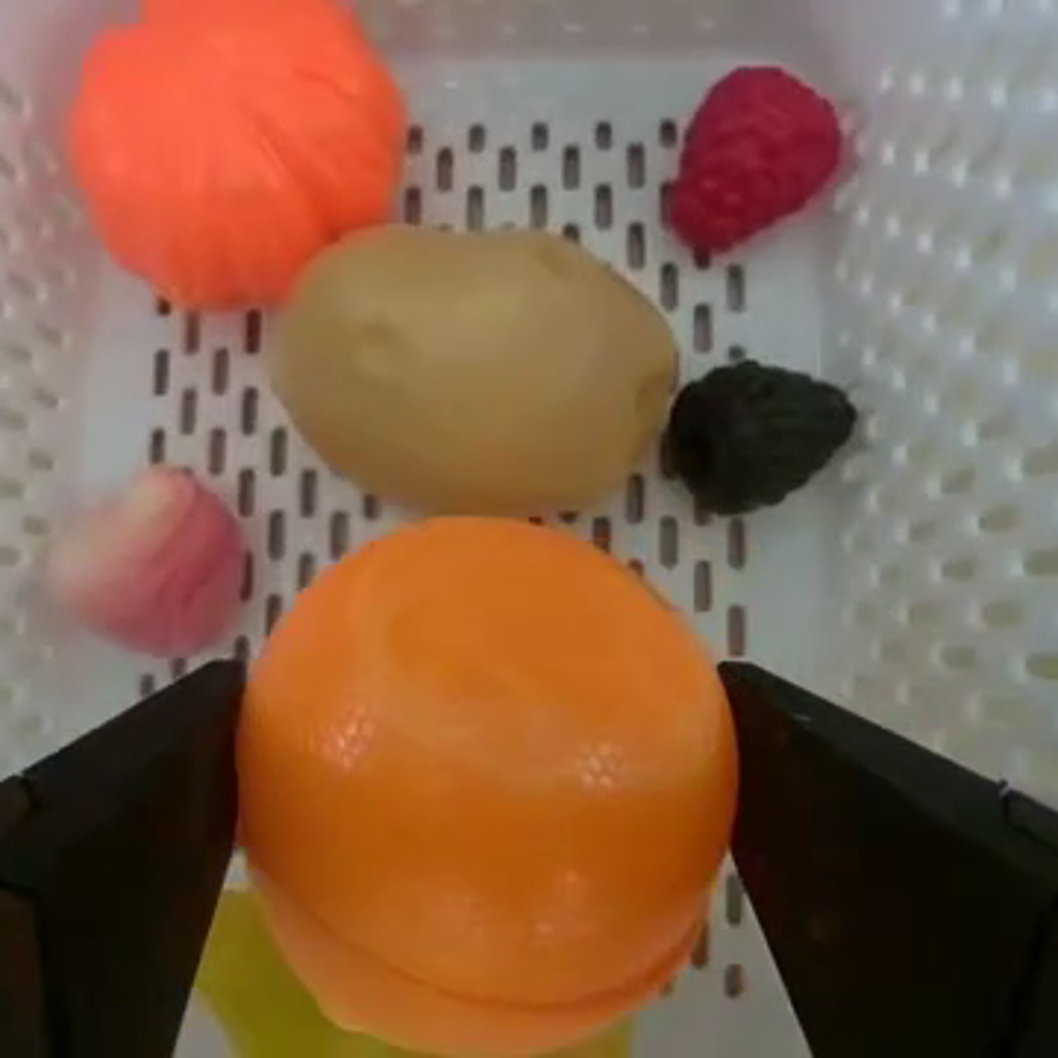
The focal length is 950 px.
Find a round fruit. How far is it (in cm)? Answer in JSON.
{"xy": [483, 771], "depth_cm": 7.8}
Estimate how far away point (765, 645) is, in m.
0.152
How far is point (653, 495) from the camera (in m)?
0.157
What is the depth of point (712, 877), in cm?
8.6
